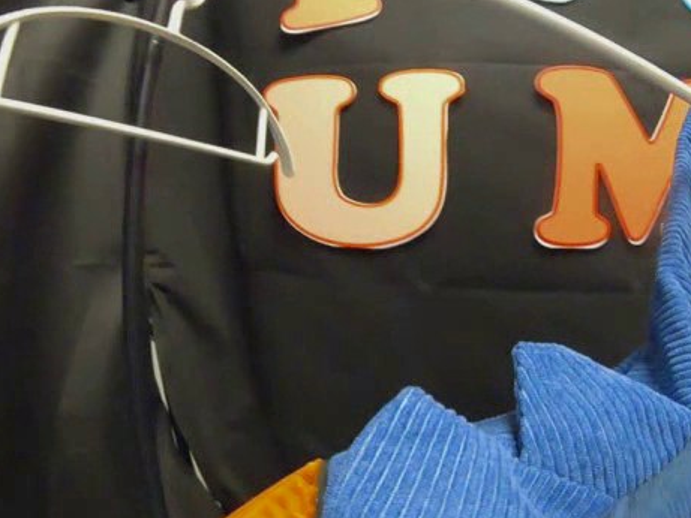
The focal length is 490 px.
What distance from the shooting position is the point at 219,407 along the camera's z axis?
85.2 centimetres

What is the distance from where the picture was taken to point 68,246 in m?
0.671

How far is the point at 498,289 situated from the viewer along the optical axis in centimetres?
67.7

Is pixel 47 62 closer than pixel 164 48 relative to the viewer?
No

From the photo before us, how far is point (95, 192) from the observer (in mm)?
732

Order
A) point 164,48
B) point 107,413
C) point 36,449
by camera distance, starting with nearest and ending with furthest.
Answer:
point 164,48 → point 36,449 → point 107,413

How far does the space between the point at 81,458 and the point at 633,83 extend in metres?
1.097

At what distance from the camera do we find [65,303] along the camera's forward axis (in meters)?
0.658

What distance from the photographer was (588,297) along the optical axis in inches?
25.24

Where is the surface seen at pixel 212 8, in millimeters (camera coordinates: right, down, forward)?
(-253, -529, 758)

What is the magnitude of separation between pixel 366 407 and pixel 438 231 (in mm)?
345

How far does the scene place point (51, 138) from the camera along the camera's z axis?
0.627 meters

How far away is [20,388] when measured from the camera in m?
0.549

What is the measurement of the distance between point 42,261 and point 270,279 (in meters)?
0.370

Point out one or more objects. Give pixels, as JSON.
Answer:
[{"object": "blue ribbed corduroy garment", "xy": [666, 404]}, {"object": "white plastic hanger", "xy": [531, 6]}]

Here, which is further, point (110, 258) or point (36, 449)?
point (110, 258)

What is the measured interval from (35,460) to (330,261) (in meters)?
0.594

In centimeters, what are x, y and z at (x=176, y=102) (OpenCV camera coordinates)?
(-30.6, -31.5, 77.9)
